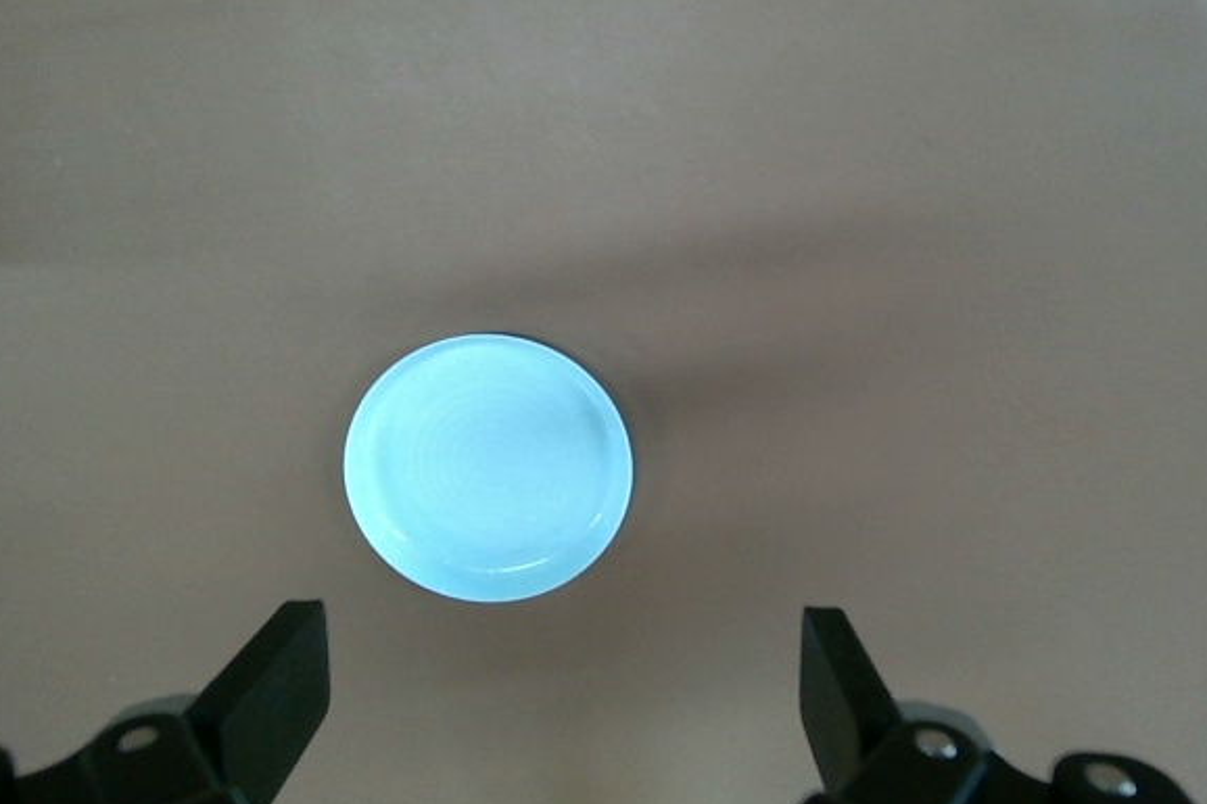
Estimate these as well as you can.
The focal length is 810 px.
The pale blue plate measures 18.5cm across.
